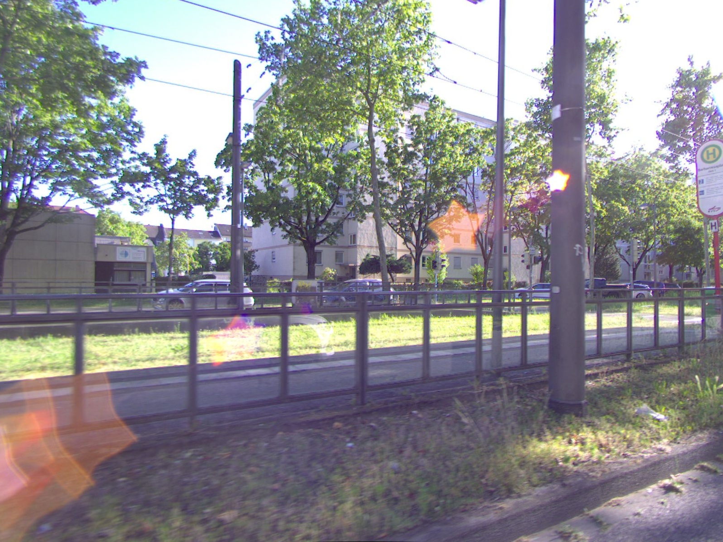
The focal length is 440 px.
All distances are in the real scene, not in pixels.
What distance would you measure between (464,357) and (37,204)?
29.2m

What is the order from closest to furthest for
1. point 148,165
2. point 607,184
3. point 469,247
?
point 148,165, point 607,184, point 469,247

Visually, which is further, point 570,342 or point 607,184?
point 607,184

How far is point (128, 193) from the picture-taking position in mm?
30488

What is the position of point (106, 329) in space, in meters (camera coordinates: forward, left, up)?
(10.42, 5.91, -1.30)

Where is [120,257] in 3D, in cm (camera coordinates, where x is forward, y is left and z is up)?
(3401, 1823, 95)

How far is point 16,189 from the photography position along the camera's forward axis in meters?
27.0

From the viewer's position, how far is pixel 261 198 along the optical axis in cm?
2675

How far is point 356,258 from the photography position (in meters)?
43.3

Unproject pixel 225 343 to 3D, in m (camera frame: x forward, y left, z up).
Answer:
(8.76, 2.67, -1.37)

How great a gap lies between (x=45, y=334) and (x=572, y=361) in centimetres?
1028

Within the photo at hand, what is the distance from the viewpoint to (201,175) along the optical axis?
87.3ft

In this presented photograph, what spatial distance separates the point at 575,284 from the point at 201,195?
26.4 m

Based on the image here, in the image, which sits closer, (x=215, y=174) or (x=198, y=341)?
(x=198, y=341)

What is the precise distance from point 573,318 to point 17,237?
3682 centimetres

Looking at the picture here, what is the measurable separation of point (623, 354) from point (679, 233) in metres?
49.8

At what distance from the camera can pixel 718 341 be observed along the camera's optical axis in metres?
7.19

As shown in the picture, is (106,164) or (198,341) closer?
(198,341)

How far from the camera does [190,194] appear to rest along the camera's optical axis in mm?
25712

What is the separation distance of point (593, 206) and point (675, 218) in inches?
680

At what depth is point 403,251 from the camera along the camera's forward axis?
141ft

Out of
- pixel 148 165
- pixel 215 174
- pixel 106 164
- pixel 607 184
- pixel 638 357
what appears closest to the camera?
pixel 638 357

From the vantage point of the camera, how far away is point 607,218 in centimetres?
4634
